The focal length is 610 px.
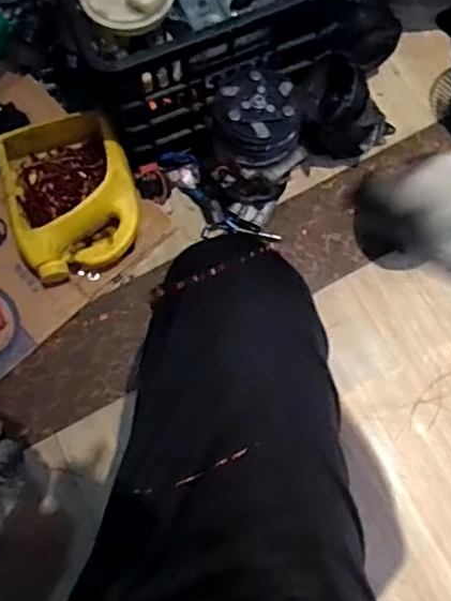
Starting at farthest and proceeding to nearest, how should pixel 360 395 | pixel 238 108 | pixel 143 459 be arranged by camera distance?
pixel 360 395 → pixel 238 108 → pixel 143 459

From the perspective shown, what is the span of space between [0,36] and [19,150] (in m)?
0.24

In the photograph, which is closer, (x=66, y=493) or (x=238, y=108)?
(x=238, y=108)

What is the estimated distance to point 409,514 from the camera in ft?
2.66

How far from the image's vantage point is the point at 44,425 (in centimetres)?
83.9

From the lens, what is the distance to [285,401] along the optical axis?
463 mm

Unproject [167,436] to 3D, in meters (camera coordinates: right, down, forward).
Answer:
(-0.042, 0.098, 0.444)

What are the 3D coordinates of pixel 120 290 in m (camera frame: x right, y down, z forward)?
(-0.156, -0.015, 0.906)

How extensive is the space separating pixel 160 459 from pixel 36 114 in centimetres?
72.9

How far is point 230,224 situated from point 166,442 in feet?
1.72

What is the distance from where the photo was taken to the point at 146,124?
83.3 centimetres

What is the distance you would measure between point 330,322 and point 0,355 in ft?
1.54

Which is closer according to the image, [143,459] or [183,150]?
[143,459]

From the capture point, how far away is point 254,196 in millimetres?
886

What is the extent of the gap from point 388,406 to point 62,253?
1.652 feet

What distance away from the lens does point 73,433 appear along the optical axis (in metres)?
0.84

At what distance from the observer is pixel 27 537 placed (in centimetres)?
82.0

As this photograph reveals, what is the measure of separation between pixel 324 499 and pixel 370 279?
50.8 cm

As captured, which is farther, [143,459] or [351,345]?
[351,345]

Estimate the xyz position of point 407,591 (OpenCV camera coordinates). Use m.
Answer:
(0.230, 0.368, 0.785)

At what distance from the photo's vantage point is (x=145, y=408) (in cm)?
48.0

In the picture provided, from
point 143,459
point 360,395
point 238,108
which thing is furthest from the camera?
point 360,395

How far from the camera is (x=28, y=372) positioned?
0.85 m
